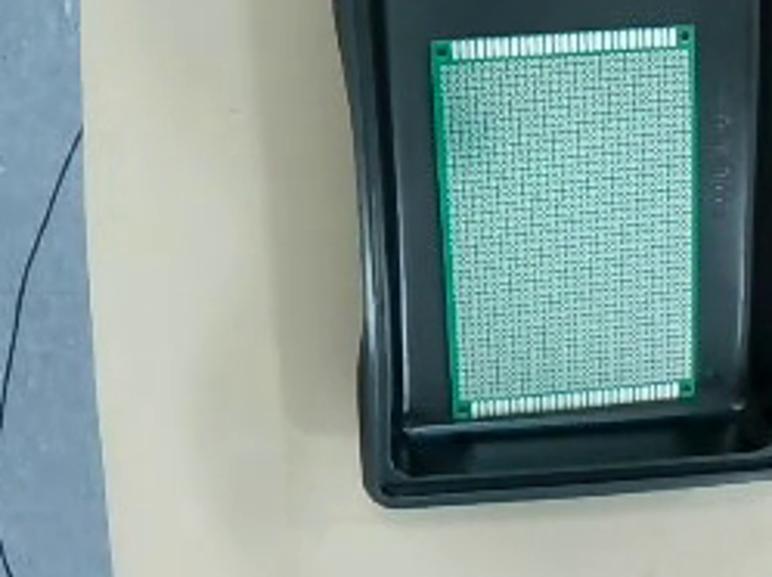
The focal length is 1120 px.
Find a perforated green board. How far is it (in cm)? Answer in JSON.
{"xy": [565, 128], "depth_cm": 32.4}
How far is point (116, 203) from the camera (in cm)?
33.5
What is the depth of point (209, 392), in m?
0.353
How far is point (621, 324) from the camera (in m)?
0.342
